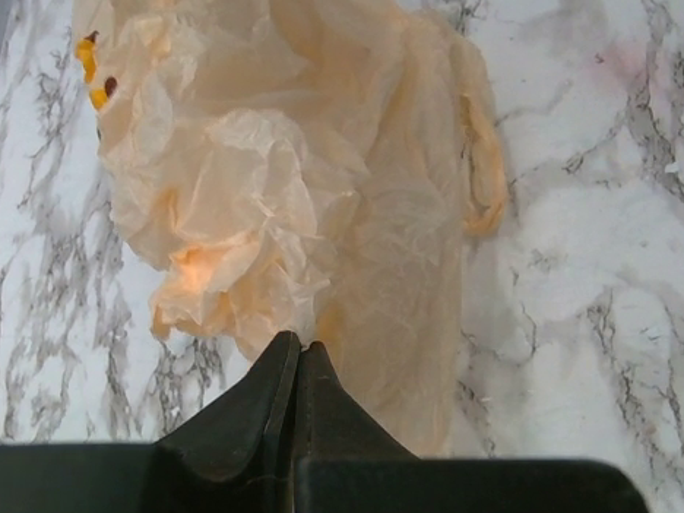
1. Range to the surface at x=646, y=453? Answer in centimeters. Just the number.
29.2
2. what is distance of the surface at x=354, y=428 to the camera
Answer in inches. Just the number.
3.4
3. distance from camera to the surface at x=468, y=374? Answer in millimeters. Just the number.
339
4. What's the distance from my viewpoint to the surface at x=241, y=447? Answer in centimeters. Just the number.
7.6
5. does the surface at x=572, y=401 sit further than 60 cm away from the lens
No
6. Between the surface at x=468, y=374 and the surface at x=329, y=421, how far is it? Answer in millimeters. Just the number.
266
